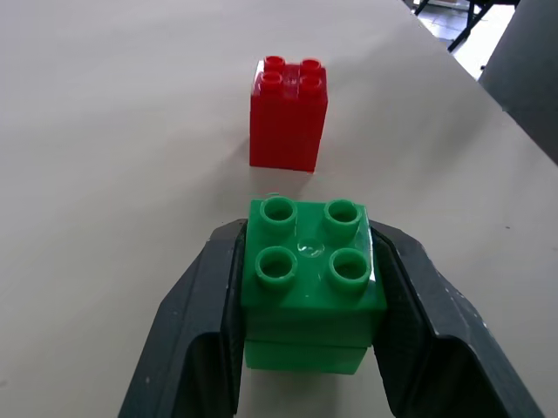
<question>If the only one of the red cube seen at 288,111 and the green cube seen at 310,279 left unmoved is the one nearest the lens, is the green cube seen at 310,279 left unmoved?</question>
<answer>Yes</answer>
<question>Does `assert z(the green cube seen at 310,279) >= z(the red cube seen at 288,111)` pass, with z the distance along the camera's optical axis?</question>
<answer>No</answer>
